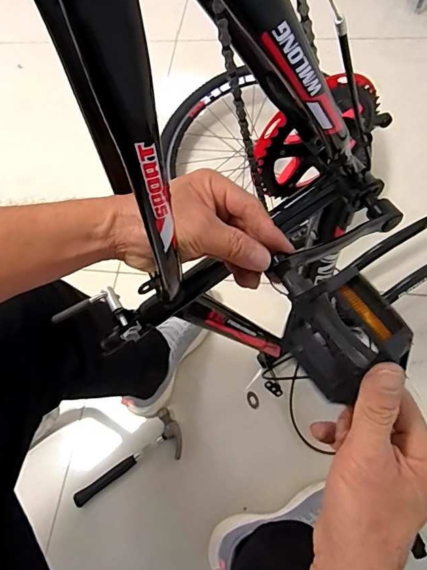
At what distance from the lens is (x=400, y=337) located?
271 mm

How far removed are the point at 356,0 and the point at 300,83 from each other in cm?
146.3

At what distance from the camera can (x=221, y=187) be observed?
1.093 feet

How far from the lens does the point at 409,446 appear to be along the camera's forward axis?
28.7 centimetres

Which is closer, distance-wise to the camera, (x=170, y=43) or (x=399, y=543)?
(x=399, y=543)

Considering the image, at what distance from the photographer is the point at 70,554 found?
83.0cm

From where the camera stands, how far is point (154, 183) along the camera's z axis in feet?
0.705

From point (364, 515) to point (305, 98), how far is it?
241 mm

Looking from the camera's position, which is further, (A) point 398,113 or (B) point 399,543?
(A) point 398,113

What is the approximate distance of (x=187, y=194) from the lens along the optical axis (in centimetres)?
32.2

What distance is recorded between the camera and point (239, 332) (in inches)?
24.73

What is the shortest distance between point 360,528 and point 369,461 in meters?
0.036

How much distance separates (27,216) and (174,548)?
70.2 centimetres

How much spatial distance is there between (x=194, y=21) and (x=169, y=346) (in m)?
1.061

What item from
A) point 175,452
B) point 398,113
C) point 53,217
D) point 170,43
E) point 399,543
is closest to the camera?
point 399,543

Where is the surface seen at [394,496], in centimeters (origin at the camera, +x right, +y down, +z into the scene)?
(10.7, 12.4, 26.1)

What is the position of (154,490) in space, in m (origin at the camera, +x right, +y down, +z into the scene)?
(-0.108, 0.379, 0.855)

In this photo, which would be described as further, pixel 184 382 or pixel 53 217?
pixel 184 382

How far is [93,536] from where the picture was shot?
0.839 metres

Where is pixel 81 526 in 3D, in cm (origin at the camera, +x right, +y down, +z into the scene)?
(-24.0, 43.5, 84.9)

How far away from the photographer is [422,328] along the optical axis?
87.9 centimetres

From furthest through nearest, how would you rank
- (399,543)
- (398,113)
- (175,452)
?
(398,113) > (175,452) > (399,543)

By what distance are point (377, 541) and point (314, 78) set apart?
26.1 cm
